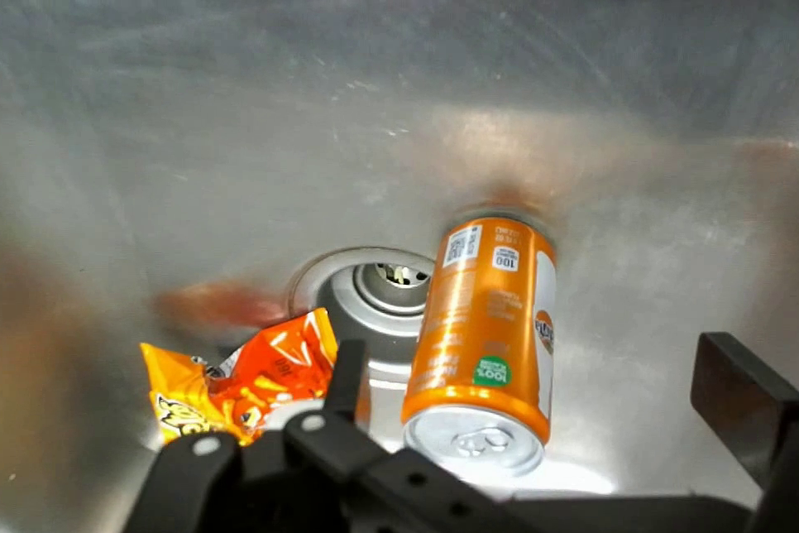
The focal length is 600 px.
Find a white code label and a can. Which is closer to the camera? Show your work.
White code label: pixel (462, 247), depth ≈ 26.9 cm
Can: pixel (476, 404), depth ≈ 21.4 cm
Depths: 21.4 < 26.9
Closer to the camera: can
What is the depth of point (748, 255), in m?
0.256
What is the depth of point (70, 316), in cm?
32.7
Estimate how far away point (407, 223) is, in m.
0.291
